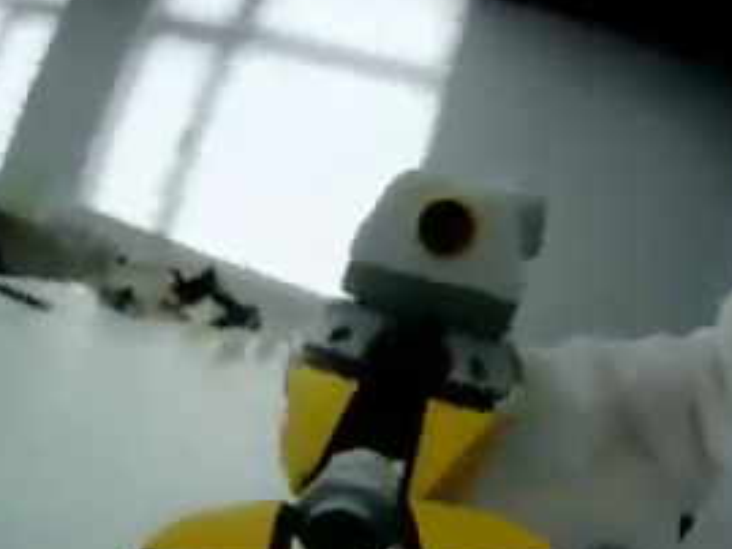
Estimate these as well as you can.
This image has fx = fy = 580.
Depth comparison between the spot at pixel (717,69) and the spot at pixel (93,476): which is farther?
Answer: spot at pixel (717,69)
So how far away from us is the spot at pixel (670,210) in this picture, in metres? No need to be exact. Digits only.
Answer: 2.3
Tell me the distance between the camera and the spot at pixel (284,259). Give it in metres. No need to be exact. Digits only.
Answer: 2.5
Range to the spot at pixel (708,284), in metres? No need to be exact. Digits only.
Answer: 2.3
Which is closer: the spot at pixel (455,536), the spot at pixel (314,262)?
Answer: spot at pixel (455,536)
